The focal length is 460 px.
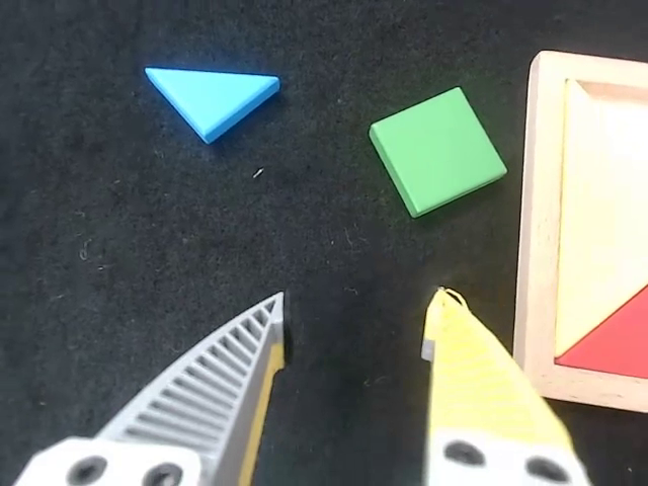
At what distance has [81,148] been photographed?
0.17m

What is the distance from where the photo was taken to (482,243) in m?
0.16

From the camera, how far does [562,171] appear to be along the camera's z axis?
0.16 m

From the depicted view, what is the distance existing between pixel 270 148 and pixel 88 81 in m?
0.07

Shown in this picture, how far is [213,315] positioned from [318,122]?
78 mm

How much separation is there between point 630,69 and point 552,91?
0.03m

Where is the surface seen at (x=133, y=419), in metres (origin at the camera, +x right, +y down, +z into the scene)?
(-0.033, 0.033, 0.084)

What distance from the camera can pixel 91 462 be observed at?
0.07m

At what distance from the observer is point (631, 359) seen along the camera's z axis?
0.15m

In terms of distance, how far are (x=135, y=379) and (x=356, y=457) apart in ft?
0.25

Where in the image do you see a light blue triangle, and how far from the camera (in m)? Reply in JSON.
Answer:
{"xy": [212, 96], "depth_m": 0.160}

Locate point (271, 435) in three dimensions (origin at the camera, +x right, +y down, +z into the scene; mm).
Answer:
(-13, 63, 148)

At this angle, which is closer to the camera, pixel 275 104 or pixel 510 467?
pixel 510 467

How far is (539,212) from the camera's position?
156 millimetres

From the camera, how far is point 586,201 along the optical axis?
15.9cm

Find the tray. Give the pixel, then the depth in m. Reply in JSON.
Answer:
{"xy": [537, 222], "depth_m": 0.155}

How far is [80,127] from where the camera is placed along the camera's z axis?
166mm

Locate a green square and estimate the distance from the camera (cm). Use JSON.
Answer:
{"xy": [437, 149], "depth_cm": 15.6}

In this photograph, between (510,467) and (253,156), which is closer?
(510,467)
